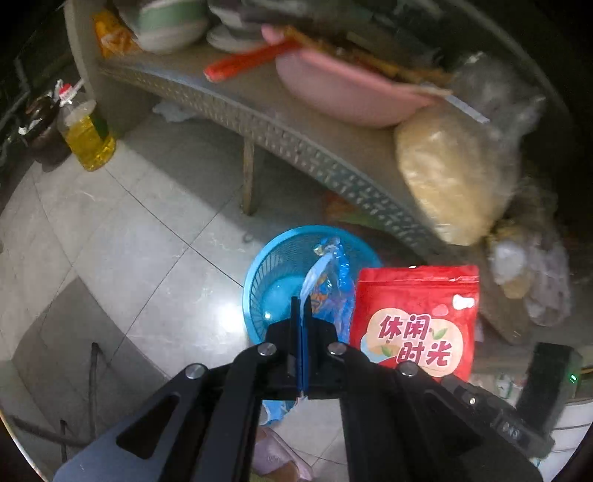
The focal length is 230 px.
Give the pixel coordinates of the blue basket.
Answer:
[274, 267]

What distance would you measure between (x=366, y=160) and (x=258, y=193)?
1.014ft

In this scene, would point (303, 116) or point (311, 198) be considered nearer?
point (303, 116)

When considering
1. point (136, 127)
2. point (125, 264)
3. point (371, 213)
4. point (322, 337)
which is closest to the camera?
point (322, 337)

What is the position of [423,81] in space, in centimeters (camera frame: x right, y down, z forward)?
(14.6, -19.4, 17.8)

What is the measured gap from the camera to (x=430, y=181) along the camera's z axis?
22.9 cm

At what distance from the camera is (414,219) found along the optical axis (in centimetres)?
24.3

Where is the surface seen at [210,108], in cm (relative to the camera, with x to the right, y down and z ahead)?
(-12.7, -20.7, 27.2)

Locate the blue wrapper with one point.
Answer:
(328, 286)

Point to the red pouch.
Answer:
(415, 326)

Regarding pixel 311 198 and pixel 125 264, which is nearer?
pixel 125 264

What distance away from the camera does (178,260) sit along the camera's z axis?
51.3 centimetres

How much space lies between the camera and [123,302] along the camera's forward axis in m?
0.442

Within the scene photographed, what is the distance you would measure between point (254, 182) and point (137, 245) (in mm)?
362

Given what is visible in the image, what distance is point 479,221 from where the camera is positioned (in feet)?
0.725

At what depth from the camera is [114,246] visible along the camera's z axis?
47.9 centimetres

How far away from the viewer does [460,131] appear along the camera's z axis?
0.183m

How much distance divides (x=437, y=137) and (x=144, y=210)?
2.213ft

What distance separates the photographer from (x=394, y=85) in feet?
0.560

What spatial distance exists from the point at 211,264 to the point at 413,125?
503 mm
